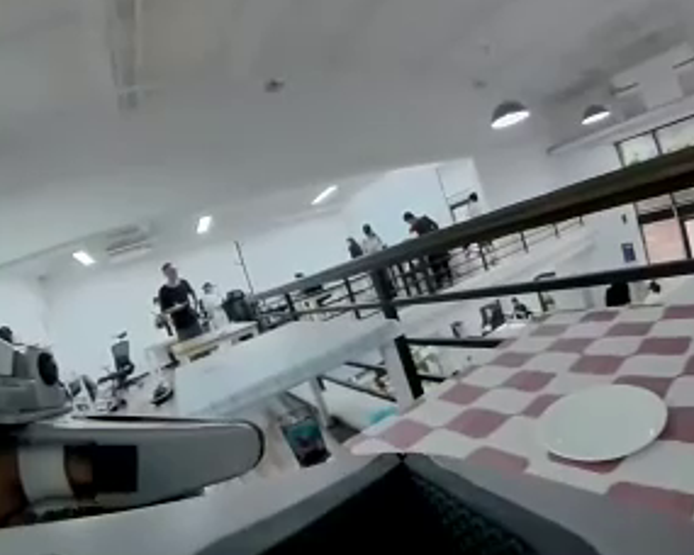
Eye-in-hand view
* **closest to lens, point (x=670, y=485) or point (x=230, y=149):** Point (x=670, y=485)
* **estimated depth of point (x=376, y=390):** 207.1 centimeters
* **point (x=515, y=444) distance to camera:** 39.2 centimeters
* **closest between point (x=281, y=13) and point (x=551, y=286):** Point (x=551, y=286)
